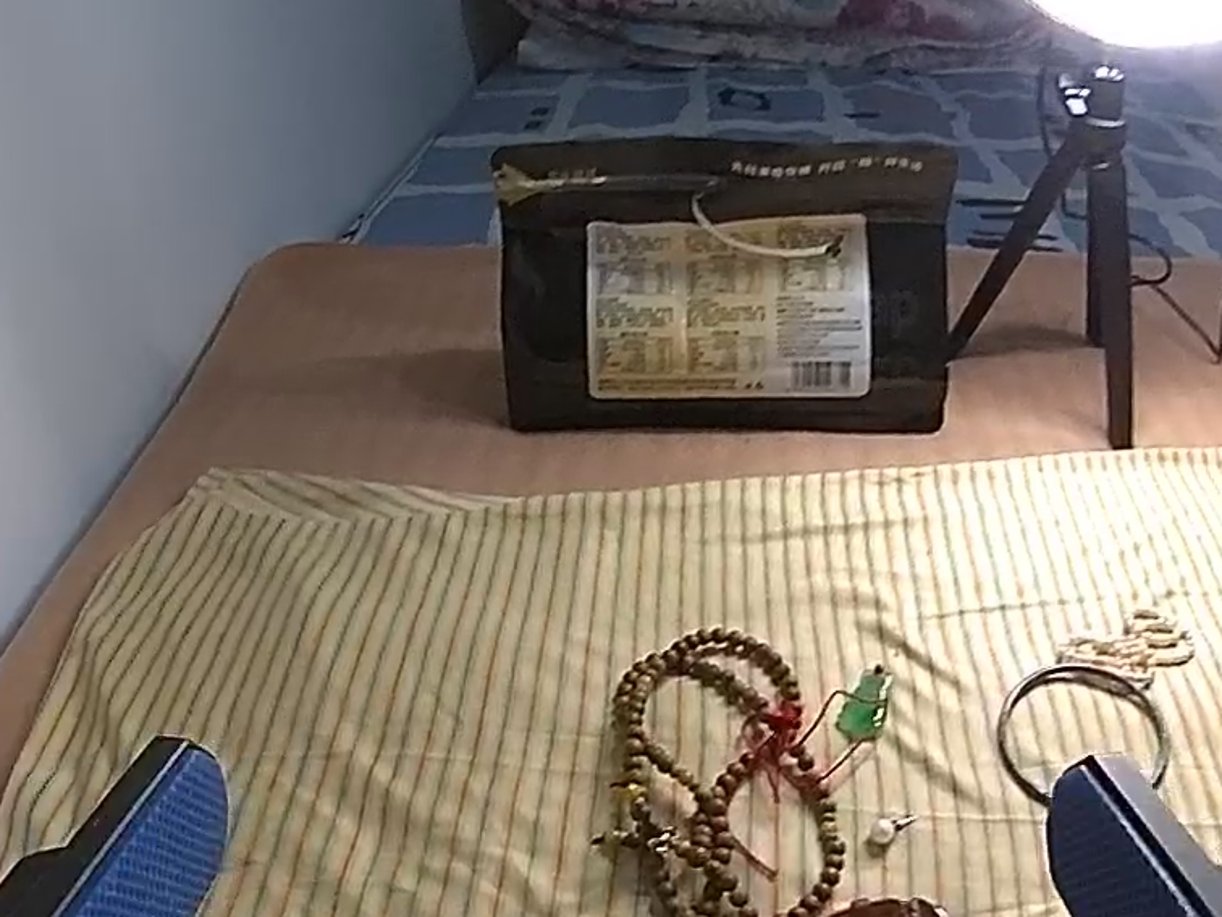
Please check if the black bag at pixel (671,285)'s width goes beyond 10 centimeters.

Yes.

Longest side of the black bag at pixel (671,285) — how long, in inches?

9.1 inches end to end.

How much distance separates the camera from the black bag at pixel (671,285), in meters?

The black bag at pixel (671,285) sits about 0.508 meters away.

